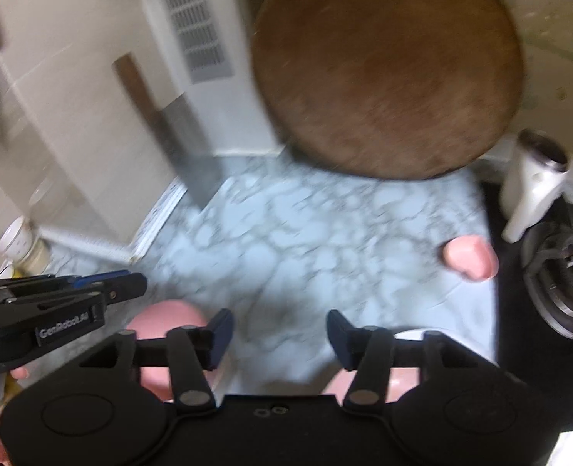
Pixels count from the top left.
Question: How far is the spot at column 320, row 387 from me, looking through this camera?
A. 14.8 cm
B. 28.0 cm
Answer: B

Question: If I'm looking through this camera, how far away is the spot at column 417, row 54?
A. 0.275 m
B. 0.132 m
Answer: A

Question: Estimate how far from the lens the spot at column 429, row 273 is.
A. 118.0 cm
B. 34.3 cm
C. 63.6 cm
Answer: B

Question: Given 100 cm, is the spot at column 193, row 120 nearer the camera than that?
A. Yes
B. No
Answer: A

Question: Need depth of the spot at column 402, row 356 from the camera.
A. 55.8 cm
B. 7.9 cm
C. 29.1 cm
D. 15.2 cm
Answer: B

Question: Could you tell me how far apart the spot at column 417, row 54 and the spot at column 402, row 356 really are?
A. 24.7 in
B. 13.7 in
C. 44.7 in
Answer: B

